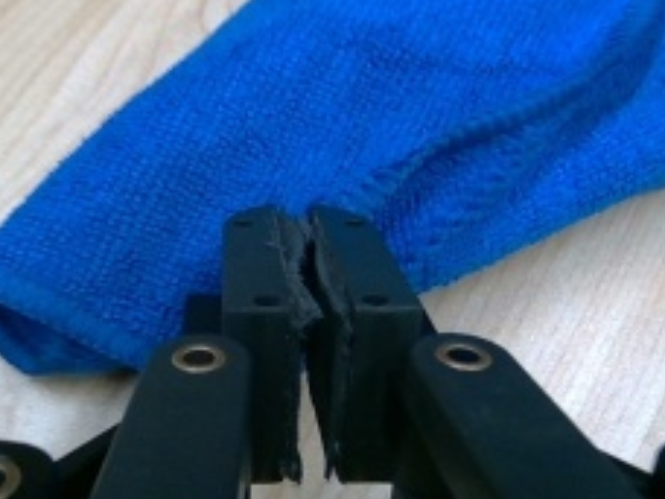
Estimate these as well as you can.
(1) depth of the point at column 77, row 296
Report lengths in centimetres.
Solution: approximately 10.0 centimeters
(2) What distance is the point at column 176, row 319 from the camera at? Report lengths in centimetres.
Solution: approximately 10.6 centimeters
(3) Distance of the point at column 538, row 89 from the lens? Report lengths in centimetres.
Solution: approximately 14.6 centimeters
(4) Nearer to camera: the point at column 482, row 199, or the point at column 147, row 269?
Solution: the point at column 147, row 269
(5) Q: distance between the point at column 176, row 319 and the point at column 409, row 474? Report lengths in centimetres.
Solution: approximately 4.8 centimeters
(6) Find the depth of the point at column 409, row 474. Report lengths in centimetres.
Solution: approximately 8.1 centimeters
